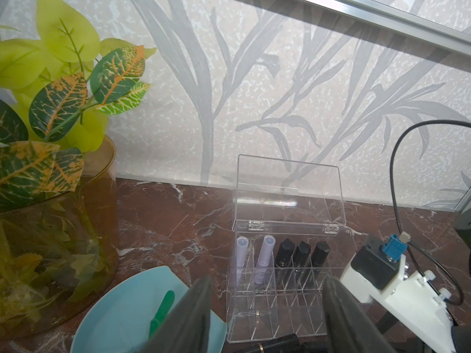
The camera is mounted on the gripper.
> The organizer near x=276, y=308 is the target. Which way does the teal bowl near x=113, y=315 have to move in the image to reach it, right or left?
Right
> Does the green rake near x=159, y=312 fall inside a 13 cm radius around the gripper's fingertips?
No
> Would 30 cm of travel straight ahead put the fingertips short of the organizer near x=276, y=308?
No
